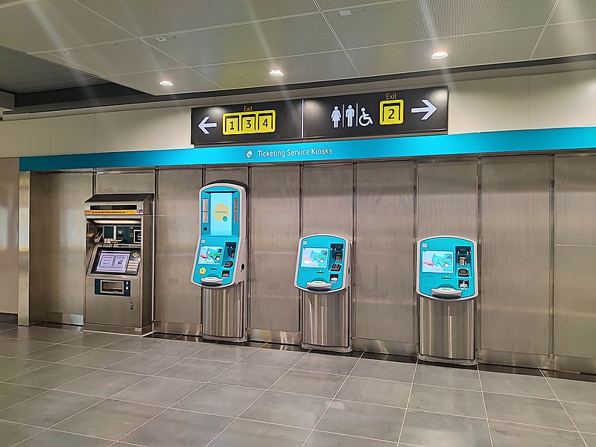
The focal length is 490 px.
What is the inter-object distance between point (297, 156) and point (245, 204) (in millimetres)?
1128

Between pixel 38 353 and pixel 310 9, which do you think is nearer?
pixel 310 9

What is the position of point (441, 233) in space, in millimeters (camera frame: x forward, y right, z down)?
(5828, 1719, 121)

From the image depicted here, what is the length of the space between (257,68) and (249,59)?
0.29 metres

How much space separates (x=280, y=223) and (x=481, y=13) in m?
3.66

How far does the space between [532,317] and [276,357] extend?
9.80 feet

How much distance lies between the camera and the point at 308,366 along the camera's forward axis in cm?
548

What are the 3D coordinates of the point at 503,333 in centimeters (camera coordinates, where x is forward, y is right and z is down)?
(560, 237, 127)

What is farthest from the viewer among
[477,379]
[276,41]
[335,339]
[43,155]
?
[43,155]

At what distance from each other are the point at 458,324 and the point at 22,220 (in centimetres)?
644

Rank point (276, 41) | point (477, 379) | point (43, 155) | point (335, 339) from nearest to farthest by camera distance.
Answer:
point (276, 41), point (477, 379), point (335, 339), point (43, 155)

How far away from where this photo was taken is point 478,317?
569 centimetres

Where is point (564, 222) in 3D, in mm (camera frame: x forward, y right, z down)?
(5418, 2968, -12)

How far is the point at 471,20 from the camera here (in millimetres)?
3777

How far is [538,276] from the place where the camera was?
18.1 feet

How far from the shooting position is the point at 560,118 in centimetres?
511

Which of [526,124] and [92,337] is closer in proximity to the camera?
[526,124]

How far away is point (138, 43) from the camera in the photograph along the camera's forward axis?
435 cm

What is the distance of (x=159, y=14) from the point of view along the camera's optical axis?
374 cm

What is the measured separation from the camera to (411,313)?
5.96 meters

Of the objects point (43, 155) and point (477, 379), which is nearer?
point (477, 379)

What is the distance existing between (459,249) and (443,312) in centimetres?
75

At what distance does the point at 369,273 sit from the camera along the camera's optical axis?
6.14 m
